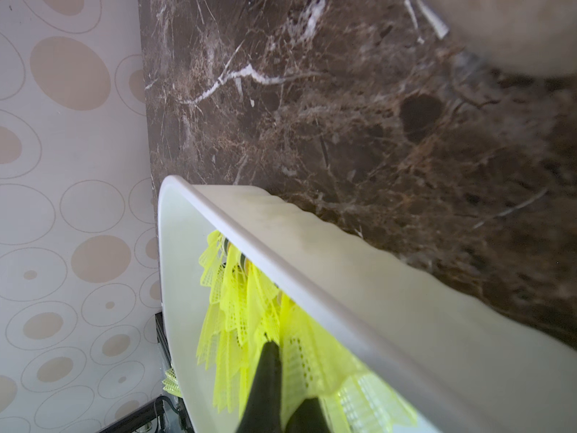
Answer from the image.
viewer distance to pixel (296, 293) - 6.2 cm
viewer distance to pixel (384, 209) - 11.3 cm
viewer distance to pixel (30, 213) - 42.5 cm
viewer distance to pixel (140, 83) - 47.3 cm
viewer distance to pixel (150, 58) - 37.0 cm
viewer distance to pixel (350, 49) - 11.5 cm
